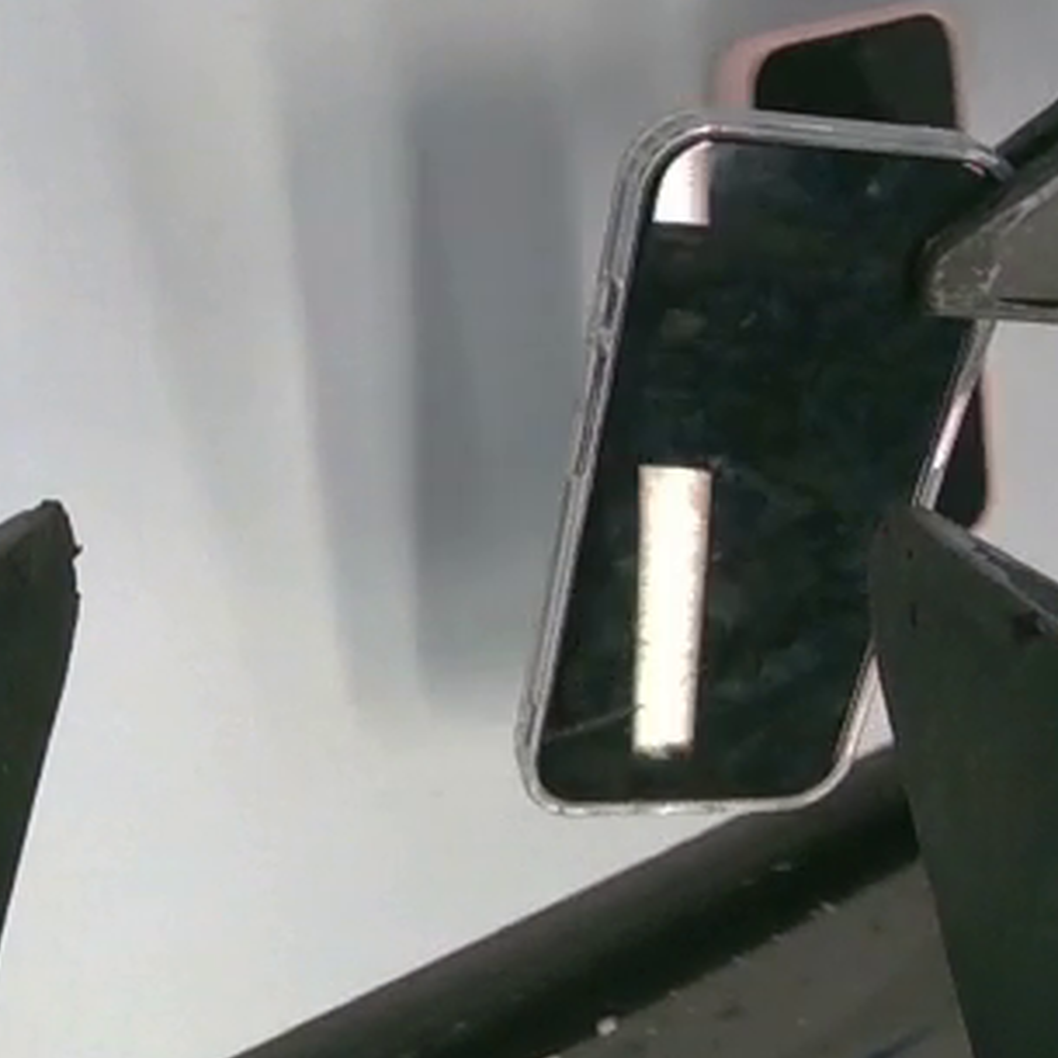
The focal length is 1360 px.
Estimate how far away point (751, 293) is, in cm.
24.5
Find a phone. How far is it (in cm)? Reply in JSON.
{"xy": [775, 386], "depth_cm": 25.1}
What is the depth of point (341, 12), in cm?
28.4
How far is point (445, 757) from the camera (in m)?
0.327
